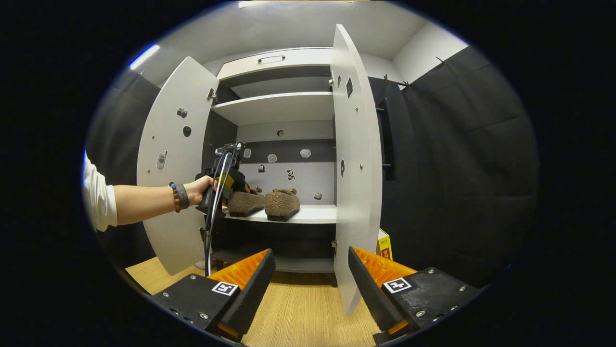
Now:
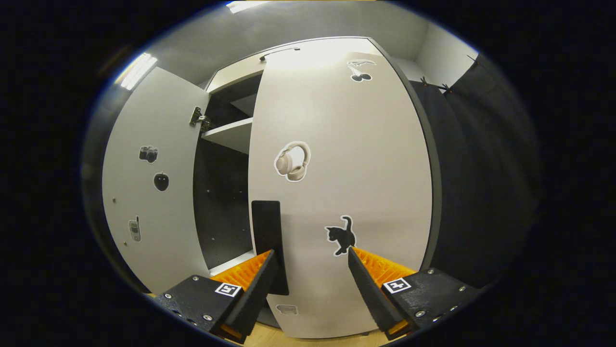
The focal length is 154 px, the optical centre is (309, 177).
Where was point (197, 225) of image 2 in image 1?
[201, 167]
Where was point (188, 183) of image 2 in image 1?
[201, 136]
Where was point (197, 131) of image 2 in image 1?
[210, 104]
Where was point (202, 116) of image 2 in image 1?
[214, 95]
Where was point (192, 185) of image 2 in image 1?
[203, 138]
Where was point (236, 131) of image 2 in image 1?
[237, 106]
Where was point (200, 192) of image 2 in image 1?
[206, 144]
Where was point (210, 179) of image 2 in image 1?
[212, 137]
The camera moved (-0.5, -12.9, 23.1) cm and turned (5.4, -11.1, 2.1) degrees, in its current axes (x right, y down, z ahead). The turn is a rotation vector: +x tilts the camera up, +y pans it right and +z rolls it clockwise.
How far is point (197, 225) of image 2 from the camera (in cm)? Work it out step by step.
Same point in image 1: (201, 167)
Lens distortion: too large to triangulate
Depth ~ 31.4 cm
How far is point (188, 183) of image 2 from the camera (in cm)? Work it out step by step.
Same point in image 1: (201, 136)
Lens distortion: too large to triangulate
Depth ~ 29.8 cm
